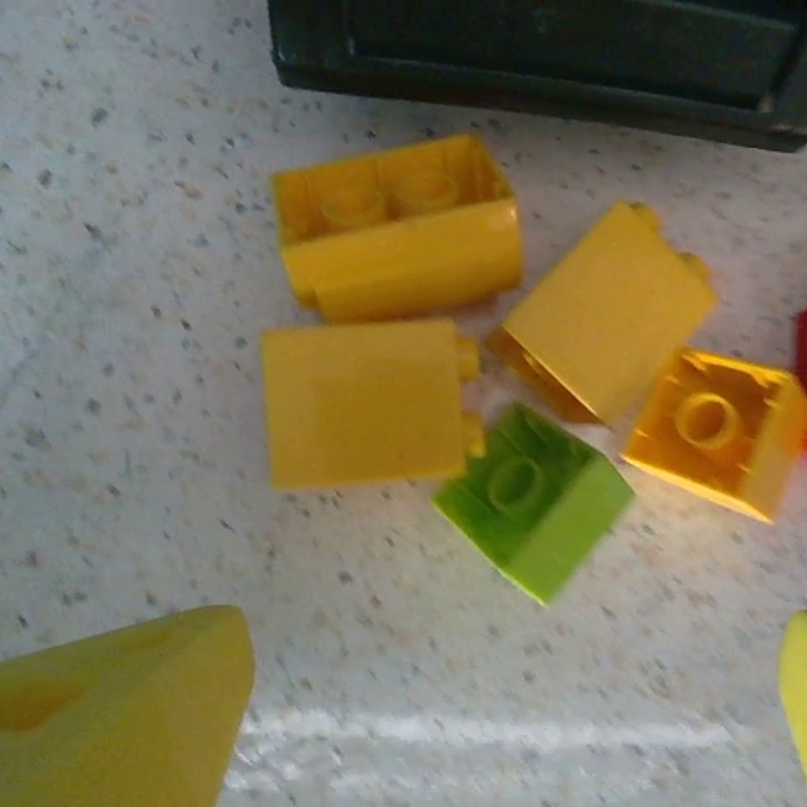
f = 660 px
For alignment with the yellow brick near (400, 231), the direction of travel is left.
In the wrist camera image, pointing straight at the yellow brick near (400, 231) requires the gripper to move up.
Projected onto the approach axis, the distance from the fingertips to the yellow brick near (400, 231) comes to 6.0 cm.
